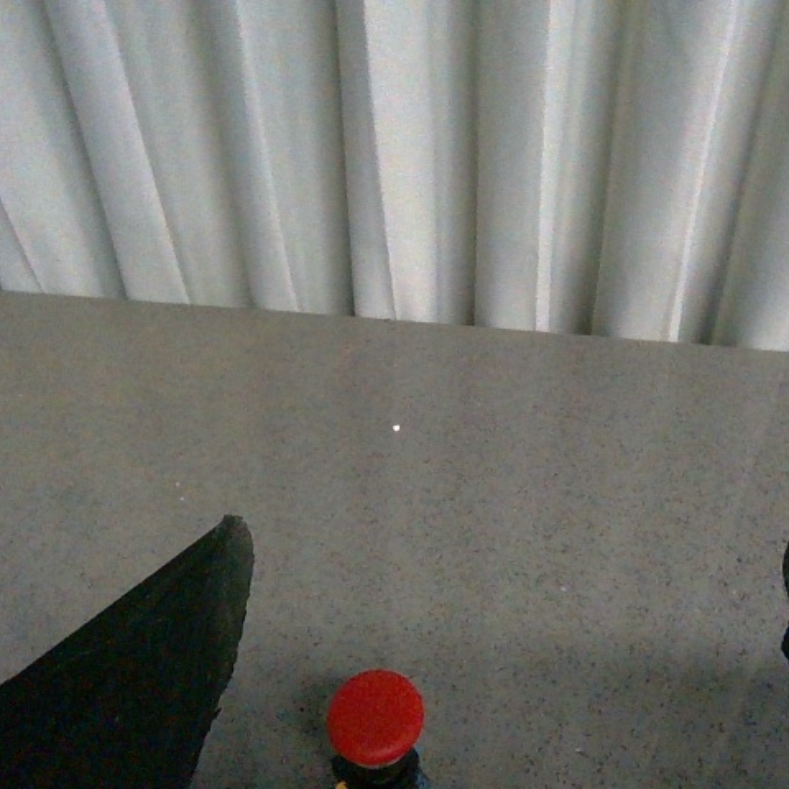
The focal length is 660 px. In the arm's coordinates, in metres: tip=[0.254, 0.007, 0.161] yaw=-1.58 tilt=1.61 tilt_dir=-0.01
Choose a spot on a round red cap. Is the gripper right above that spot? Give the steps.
Round red cap: pixel (375, 722)
Spot straight below the gripper: below the image
Offset right in the image: about -0.034 m
Offset up in the image: about 0.086 m
Image right, in the arm's axes = (cos(yaw), sin(yaw)) = (cos(-1.58), sin(-1.58)) = (-0.009, -1.000)
Image up, in the arm's axes = (-sin(yaw), cos(yaw)) = (1.000, -0.009)
Move = offset right * image right + offset up * image up = -0.034 * (-0.009, -1.000) + 0.086 * (1.000, -0.009) = (0.086, 0.033) m
Target = tip + move = (0.254, 0.007) + (0.086, 0.033) = (0.340, 0.040) m
Length of the move = sqrt(0.086^2 + 0.033^2) = 0.092 m
Lined up (within 0.02 m)? 0.092 >= 0.02, so no
